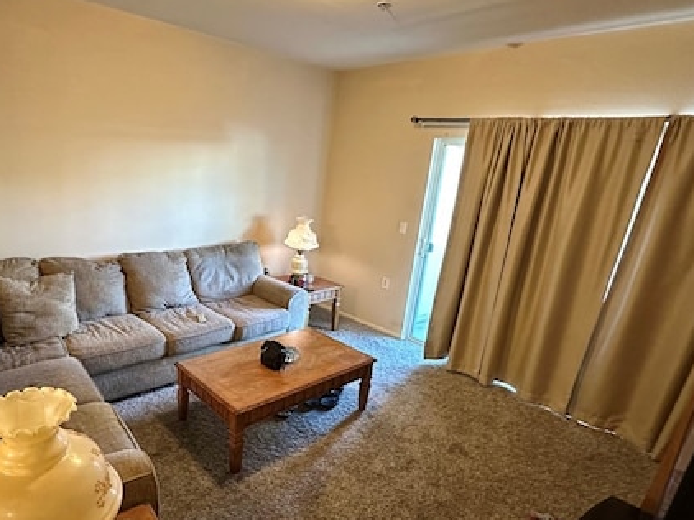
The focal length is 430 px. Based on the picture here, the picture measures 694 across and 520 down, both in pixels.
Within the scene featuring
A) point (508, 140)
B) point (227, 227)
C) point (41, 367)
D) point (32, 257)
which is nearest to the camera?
point (41, 367)

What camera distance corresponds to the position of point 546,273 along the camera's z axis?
324cm

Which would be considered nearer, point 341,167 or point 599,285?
point 599,285

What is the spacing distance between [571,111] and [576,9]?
0.71 m

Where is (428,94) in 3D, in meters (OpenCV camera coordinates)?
(0.63, -1.37, 3.90)

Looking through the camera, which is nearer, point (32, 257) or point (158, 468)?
point (158, 468)

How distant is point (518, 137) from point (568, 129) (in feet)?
0.99

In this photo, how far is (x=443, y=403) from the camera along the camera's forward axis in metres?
3.13

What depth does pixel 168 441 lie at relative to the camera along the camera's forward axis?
7.36 ft

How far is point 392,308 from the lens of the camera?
4293mm

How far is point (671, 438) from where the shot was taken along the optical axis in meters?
2.57

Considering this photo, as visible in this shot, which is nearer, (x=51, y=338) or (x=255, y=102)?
(x=51, y=338)

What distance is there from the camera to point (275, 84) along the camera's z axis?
4.03m

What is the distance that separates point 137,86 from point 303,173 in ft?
5.95

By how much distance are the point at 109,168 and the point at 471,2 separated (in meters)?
2.58

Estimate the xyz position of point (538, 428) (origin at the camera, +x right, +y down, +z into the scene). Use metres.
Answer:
(1.24, 1.14, 2.99)

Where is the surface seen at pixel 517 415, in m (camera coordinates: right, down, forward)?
(1.15, 1.10, 3.12)

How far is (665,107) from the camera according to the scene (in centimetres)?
286

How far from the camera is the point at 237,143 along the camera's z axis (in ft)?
12.7

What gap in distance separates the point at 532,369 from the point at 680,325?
2.83 ft

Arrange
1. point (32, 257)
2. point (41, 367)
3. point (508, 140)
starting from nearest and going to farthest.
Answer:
point (41, 367)
point (32, 257)
point (508, 140)

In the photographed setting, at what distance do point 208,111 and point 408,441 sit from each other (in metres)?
3.00

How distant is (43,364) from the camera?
6.79 ft
